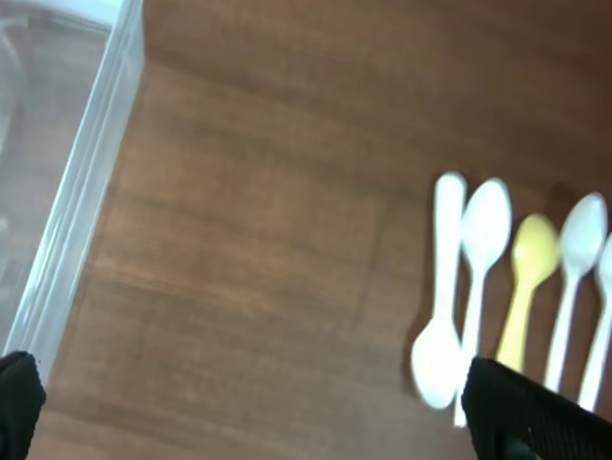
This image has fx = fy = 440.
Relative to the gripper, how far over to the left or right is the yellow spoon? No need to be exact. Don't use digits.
Two hundred three millimetres right.
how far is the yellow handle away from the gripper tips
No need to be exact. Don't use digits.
Two hundred eighty-two millimetres.
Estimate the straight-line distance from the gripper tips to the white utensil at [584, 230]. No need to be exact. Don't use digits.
Three hundred twenty-nine millimetres.
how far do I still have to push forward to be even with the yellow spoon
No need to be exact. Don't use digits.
Two hundred six millimetres.
